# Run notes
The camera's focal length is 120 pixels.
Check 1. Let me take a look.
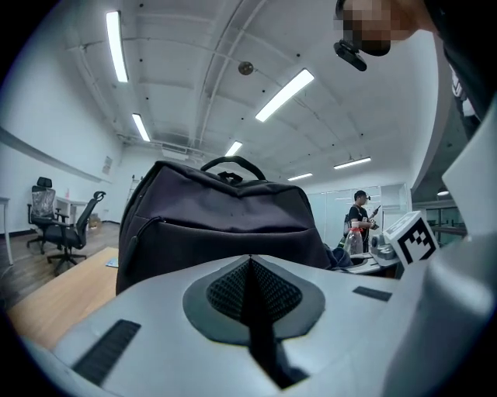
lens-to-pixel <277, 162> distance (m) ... 5.37
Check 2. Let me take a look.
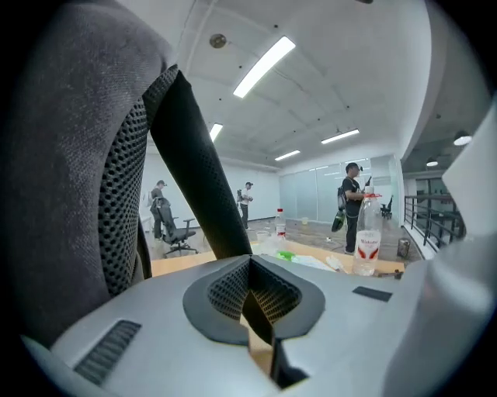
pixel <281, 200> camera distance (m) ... 6.15
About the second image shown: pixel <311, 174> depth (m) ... 4.90
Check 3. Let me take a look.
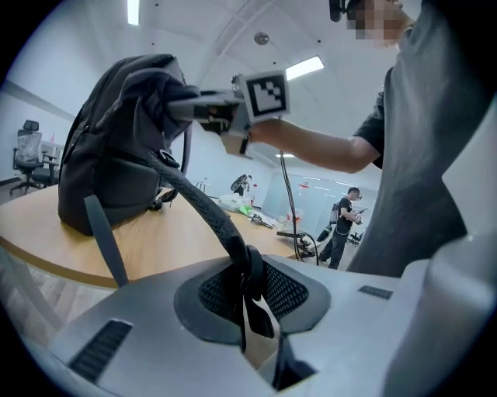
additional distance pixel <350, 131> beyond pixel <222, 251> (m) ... 2.47
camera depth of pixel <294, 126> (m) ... 0.20
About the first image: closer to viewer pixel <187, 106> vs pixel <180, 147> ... pixel <187, 106>
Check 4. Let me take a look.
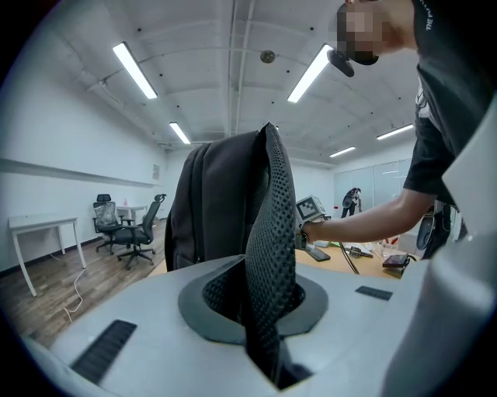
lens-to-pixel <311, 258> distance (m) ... 0.50
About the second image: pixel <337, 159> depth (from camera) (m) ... 4.00
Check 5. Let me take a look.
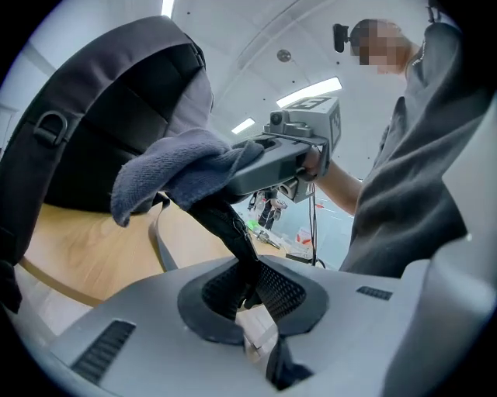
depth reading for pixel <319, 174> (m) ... 0.14
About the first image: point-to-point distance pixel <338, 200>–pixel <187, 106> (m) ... 6.13
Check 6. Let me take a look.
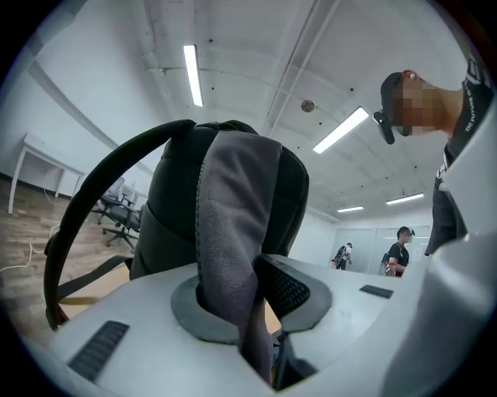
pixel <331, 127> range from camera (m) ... 2.18
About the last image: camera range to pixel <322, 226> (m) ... 5.30
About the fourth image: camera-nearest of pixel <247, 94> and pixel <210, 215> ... pixel <210, 215>
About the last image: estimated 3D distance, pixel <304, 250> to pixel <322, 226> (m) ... 1.59
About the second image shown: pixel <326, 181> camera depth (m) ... 4.35
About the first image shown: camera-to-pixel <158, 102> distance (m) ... 2.05
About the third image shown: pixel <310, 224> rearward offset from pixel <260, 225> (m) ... 4.15
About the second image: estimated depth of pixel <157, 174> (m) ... 3.48
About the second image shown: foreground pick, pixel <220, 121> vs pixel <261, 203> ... pixel <220, 121>
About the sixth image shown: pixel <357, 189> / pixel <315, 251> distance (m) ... 3.40
